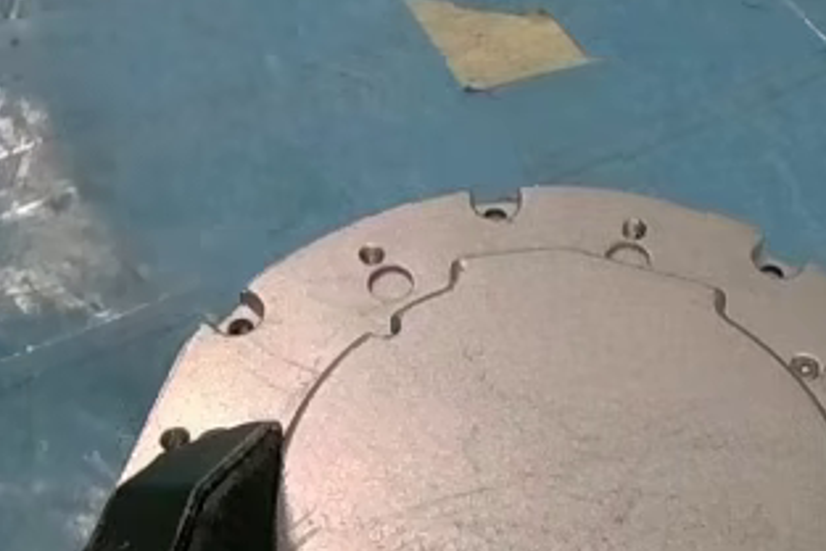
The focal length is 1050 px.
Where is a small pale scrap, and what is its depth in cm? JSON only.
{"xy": [492, 51], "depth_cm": 19.4}
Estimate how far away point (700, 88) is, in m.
0.190
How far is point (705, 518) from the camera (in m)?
0.092
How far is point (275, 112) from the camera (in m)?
0.184
